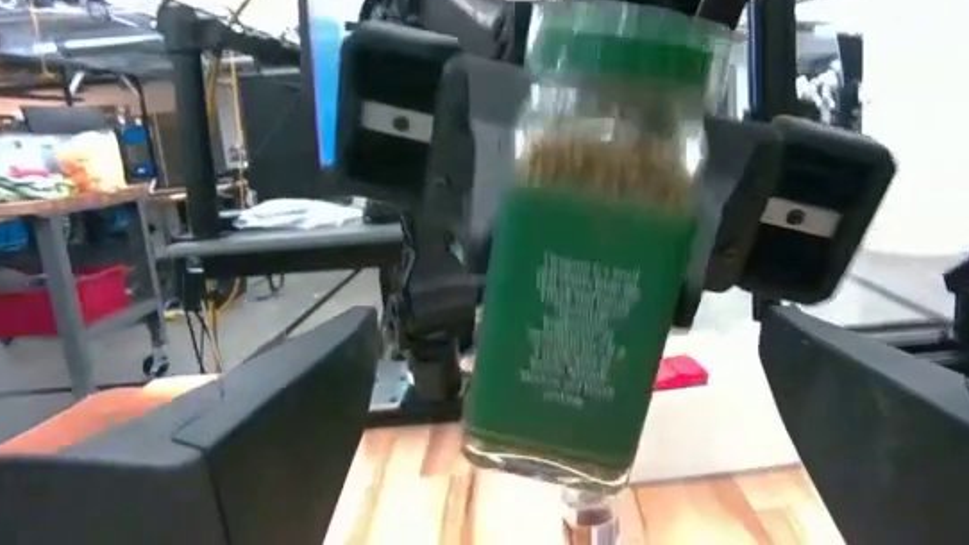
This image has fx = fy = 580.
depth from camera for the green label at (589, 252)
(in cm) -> 12.1 cm
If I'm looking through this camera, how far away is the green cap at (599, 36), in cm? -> 11.6 cm
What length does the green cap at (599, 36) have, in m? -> 0.042 m
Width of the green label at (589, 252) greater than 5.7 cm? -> no
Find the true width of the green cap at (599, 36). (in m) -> 0.014 m
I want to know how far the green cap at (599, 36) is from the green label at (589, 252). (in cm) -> 4.4 cm
